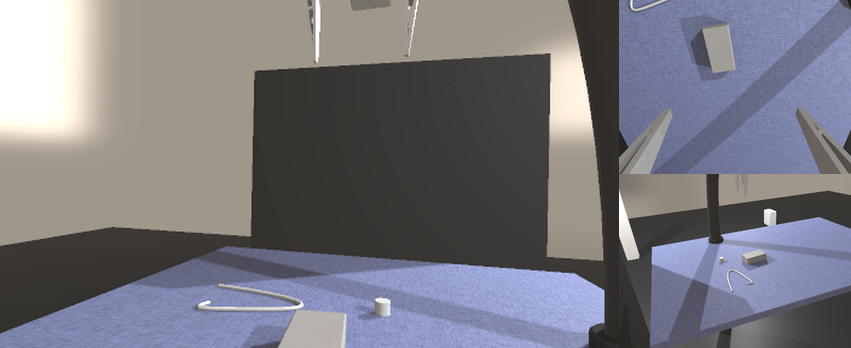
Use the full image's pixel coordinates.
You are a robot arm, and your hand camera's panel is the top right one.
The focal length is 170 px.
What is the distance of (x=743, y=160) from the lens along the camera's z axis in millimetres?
623

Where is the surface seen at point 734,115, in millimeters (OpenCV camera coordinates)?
(-1, 86, 513)

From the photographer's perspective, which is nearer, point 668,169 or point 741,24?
point 741,24

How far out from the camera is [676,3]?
1.173 feet

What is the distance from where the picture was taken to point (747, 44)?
0.404 meters

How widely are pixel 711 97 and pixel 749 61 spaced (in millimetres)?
152

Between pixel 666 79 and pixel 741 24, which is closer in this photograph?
pixel 741 24

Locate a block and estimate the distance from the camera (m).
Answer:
[719,47], 0.375 m

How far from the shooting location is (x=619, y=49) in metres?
0.407

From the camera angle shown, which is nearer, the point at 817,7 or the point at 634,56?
the point at 817,7

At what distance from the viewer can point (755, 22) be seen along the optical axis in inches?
14.91

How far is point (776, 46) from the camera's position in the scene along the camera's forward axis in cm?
40.8

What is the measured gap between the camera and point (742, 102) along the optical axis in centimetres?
48.9

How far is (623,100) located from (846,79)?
2.066 feet

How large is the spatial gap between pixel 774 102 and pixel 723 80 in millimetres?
166

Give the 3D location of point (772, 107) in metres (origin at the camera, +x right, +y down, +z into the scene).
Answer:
(0.112, 0.061, 0.500)

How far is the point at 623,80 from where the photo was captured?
1.471 ft

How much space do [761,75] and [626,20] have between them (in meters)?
0.344
